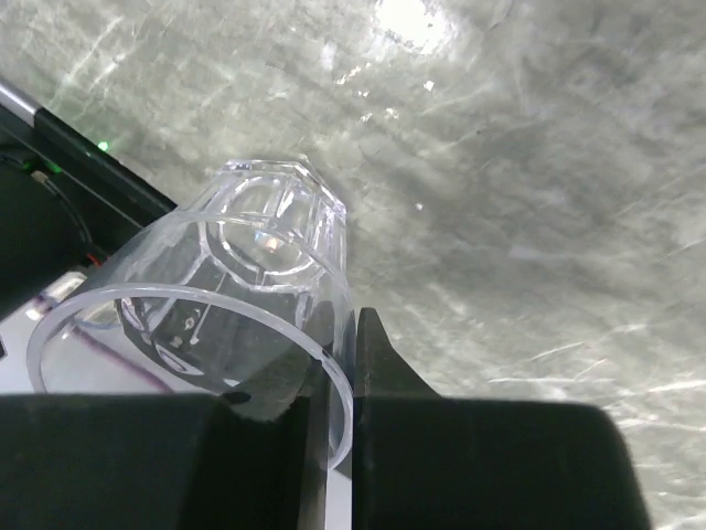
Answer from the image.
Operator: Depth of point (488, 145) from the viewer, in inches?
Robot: Roughly 5.6 inches.
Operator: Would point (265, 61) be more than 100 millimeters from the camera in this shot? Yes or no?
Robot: Yes
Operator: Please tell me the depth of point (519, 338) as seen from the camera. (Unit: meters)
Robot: That's 0.186 meters.
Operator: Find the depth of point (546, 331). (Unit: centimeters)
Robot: Point (546, 331) sits about 18.0 centimeters away.
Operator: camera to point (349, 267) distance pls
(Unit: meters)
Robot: Somewhere near 0.193 meters.
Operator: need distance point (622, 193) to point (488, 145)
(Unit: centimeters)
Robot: 4.5 centimeters or so.
